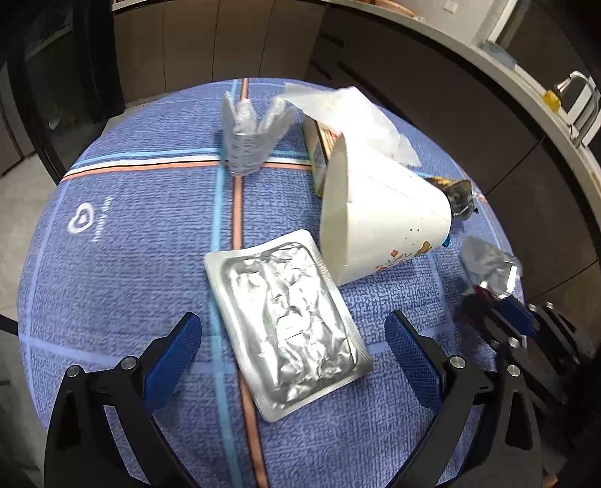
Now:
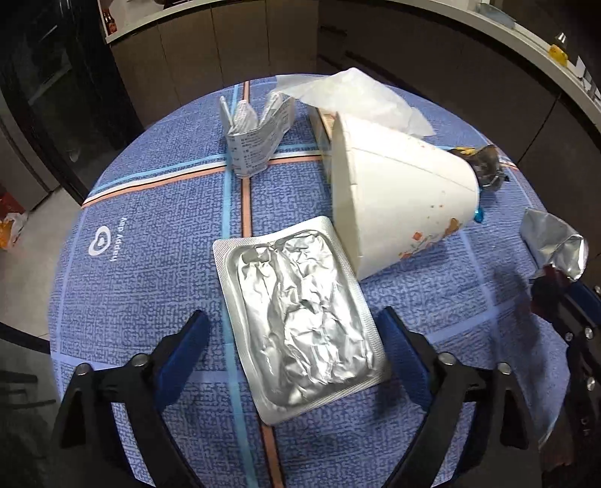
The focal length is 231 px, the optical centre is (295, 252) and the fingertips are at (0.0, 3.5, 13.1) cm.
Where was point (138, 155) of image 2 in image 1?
[129, 134]
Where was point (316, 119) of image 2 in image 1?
[312, 131]
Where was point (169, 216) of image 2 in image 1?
[158, 202]
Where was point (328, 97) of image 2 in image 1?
[329, 113]
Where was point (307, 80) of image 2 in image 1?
[311, 92]
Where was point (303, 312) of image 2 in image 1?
[292, 316]
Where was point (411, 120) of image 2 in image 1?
[399, 147]
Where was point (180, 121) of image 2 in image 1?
[176, 107]
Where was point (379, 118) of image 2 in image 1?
[372, 142]
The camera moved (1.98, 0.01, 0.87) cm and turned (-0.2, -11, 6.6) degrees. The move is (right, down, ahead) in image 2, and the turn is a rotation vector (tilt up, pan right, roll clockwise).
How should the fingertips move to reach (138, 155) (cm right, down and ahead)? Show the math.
Same point in image 1: (129, 134)
Lens distortion: too large to triangulate
Depth ≈ 18.7 cm
Right of the camera ≈ -16.6 cm
Down from the camera ≈ -10.2 cm
From the fingertips = (right, down, depth) − fingertips = (-16.6, -10.2, 18.7) − (0.0, 3.5, 13.1) = (-16.6, -13.7, 5.6) cm
Between the fingers? no
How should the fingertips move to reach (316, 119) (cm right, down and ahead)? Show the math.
Same point in image 1: (312, 131)
Lens distortion: too large to triangulate
Depth ≈ 16.2 cm
Right of the camera ≈ 1.7 cm
Down from the camera ≈ -10.6 cm
From the fingertips = (right, down, depth) − fingertips = (1.7, -10.6, 16.2) − (0.0, 3.5, 13.1) = (1.7, -14.1, 3.1) cm
Between the fingers? no
